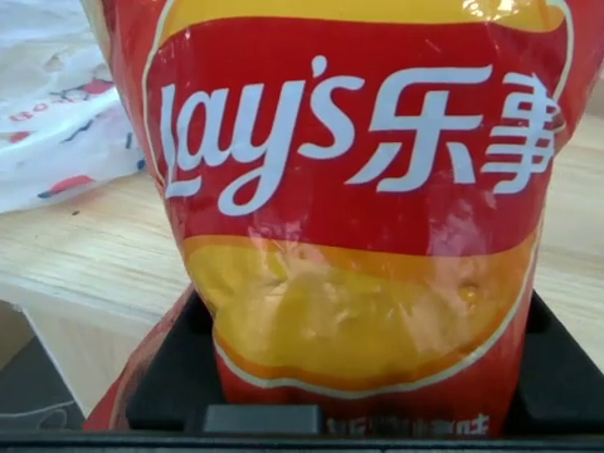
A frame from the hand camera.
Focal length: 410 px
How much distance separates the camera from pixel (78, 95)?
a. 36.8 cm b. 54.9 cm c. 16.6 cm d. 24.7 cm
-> a. 36.8 cm
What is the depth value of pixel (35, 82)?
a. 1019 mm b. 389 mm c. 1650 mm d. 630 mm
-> b. 389 mm
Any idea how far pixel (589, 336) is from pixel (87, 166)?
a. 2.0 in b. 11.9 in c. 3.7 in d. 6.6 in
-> b. 11.9 in
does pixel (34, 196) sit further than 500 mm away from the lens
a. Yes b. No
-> b. No
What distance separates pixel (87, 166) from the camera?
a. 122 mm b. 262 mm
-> b. 262 mm
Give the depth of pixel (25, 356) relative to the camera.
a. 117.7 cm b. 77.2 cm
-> a. 117.7 cm
